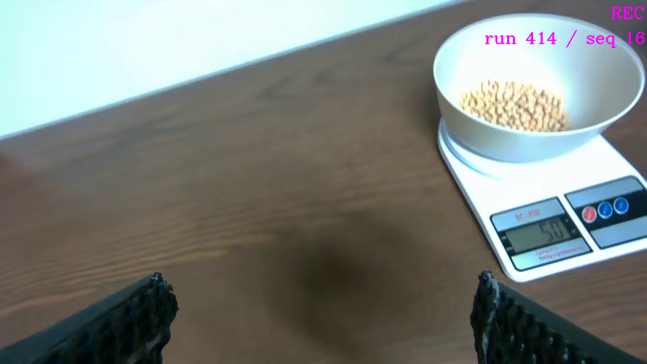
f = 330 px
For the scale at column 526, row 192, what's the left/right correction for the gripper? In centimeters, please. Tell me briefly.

Best guess: 18.9 cm to the right.

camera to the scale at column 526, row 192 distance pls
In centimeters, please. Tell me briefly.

The scale at column 526, row 192 sits about 30.9 cm away.

